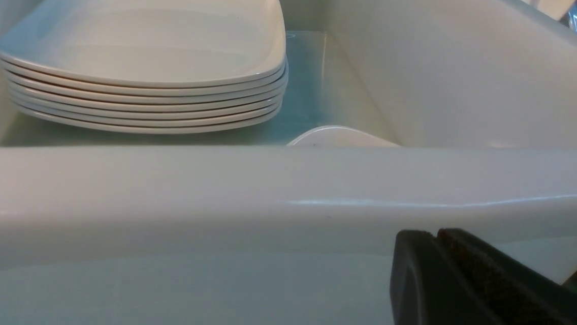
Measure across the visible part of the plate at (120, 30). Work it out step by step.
Physical size ~ 24.1 cm
Edge pixels: (19, 21), (285, 43)
Apparent size = sqrt((285 - 19)**2 + (43 - 21)**2) = 267 px
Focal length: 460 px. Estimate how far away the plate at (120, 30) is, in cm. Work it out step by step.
Depth = focal length * physical size / apparent size = 460 * 24.1 / 267 = 41.5 cm
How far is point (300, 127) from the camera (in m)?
0.428
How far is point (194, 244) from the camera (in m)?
0.134
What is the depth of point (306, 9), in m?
0.601
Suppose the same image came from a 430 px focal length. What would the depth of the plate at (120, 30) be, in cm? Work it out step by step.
Depth = focal length * physical size / apparent size = 430 * 24.1 / 267 = 38.8 cm
